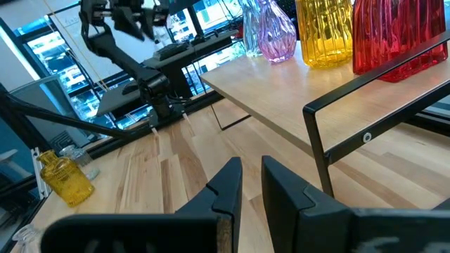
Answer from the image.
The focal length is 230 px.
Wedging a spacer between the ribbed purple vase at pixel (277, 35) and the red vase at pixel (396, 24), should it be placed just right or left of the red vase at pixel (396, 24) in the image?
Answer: left
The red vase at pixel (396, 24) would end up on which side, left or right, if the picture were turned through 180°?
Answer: left
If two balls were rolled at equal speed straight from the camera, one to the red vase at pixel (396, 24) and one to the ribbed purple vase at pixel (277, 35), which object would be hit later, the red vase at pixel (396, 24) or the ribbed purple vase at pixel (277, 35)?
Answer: the ribbed purple vase
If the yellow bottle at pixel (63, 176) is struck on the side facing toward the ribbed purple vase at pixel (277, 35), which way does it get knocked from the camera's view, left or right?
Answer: left
